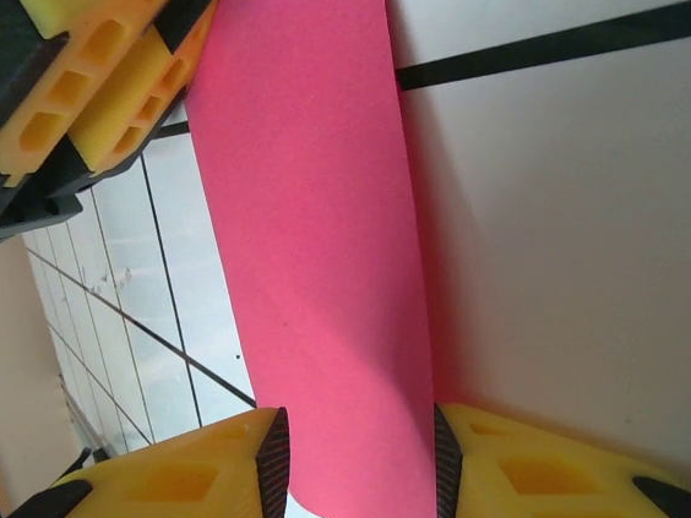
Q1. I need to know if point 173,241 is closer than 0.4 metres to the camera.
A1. yes

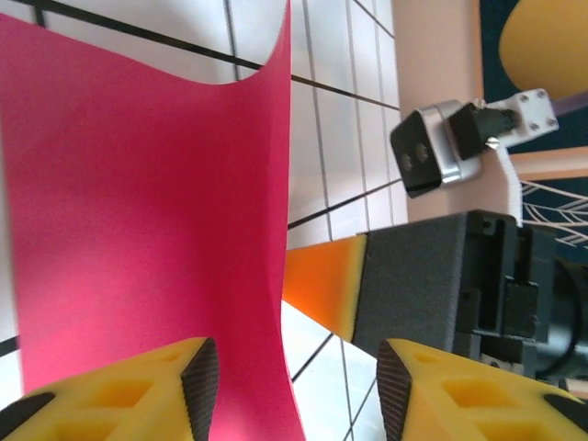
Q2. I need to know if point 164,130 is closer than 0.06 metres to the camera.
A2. no

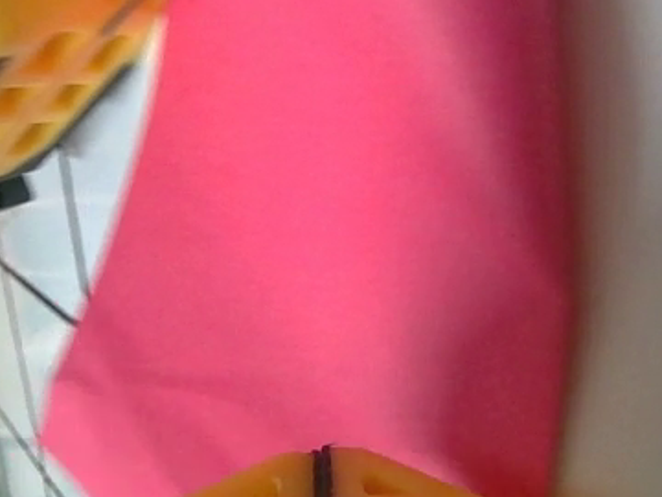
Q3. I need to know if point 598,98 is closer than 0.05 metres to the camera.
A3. no

